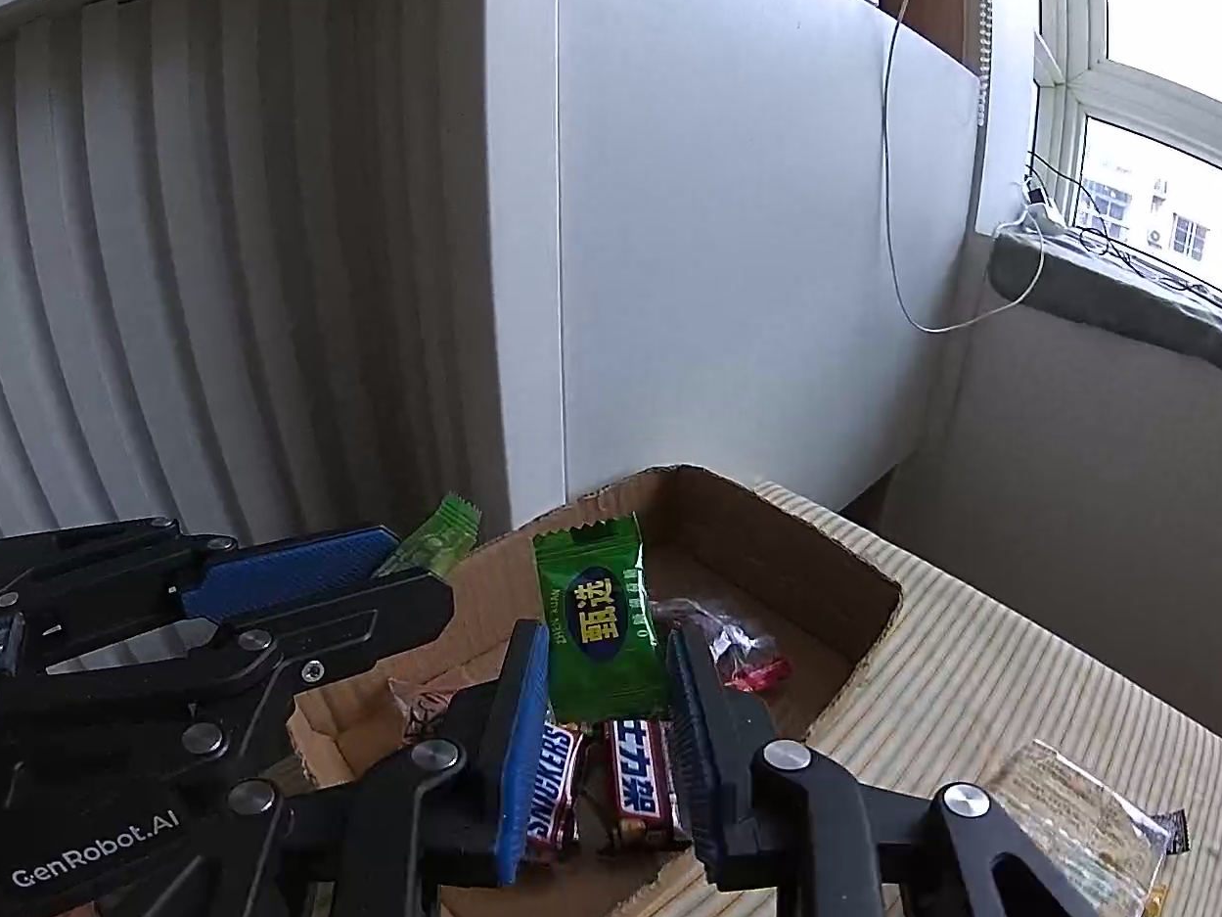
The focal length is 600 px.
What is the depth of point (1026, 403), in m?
0.61
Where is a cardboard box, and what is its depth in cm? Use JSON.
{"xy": [714, 542], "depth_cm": 35.5}
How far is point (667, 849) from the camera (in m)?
0.21
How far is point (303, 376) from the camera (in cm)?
32.4
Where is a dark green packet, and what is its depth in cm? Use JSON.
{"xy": [606, 670], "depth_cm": 11.6}
